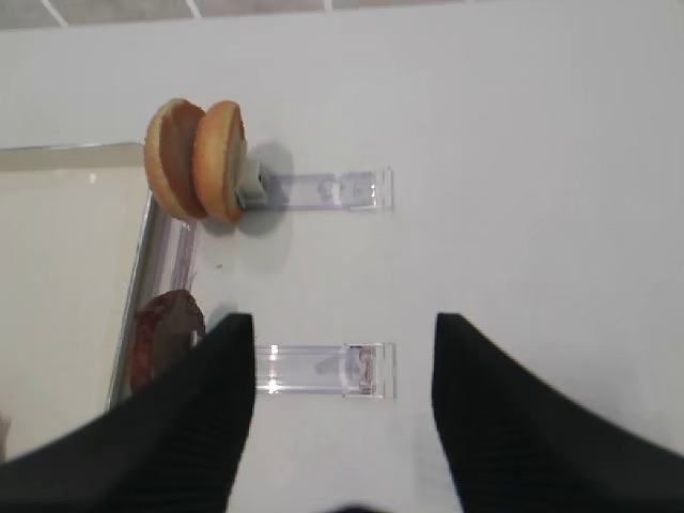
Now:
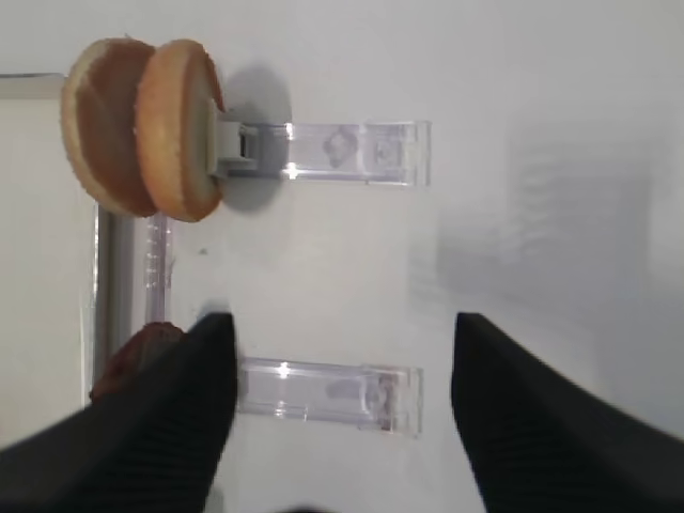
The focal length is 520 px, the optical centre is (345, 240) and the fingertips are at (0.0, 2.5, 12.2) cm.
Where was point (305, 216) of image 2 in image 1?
[301, 235]
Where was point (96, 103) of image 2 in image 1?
[172, 128]
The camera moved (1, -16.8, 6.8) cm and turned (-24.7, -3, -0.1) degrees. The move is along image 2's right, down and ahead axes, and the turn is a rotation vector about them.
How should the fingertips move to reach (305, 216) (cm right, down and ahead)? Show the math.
In image 1: (301, 235)
Lens distortion: small
Corrected for the turn = (301, 235) rotated by (24.7, 3, 0.1) degrees = (326, -5)
Parallax in y = -5 - 216 = -221 px
Pixels from centre = -5 - 240 = -245 px
Depth = (focal length × move down - pixels from centre × move ahead) / parallax = (520 × (-16.8) - (-245) × 6.8) / (-221) = (-8736 - (-1666)) / (-221) = -7070 / (-221) = 32.0 cm
Right of the camera = (x - centre x) × depth / focal length = (305 - 345) × 32.0 / 520 = -2.5 cm
Down from the camera = (y - centre y) × depth / focal length = (216 - 240) × 32.0 / 520 = -1.5 cm
From the fingertips = (right, down, depth) - fingertips = (-2.5, -1.5, 32.0) - (0.0, 2.5, 12.2) = (-2.5, -4.0, 19.8) cm
Would closing now pinch that exact spot? no
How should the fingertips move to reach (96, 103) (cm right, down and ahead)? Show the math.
In image 1: (172, 128)
Lens distortion: small
Corrected for the turn = (172, 128) rotated by (24.7, 3, 0.1) degrees = (168, -145)
Parallax in y = -145 - 103 = -248 px
Pixels from centre = -145 - 240 = -385 px
Depth = (focal length × move down - pixels from centre × move ahead) / parallax = (520 × (-16.8) - (-385) × 6.8) / (-248) = (-8736 - (-2618)) / (-248) = -6118 / (-248) = 24.7 cm
Right of the camera ≈ -11.7 cm
Down from the camera ≈ -6.4 cm
From the fingertips = (right, down, depth) - fingertips = (-11.7, -6.4, 24.7) - (0.0, 2.5, 12.2) = (-11.7, -8.9, 12.5) cm
Would closing now pinch that exact spot? no
